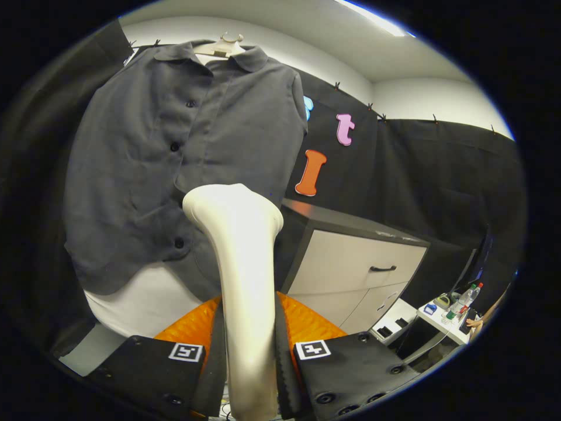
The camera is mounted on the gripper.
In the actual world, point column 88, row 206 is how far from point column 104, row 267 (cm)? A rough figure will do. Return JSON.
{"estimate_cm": 13}
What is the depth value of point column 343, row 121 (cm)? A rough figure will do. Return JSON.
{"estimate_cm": 115}
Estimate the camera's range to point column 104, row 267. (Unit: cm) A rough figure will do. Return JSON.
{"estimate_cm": 21}
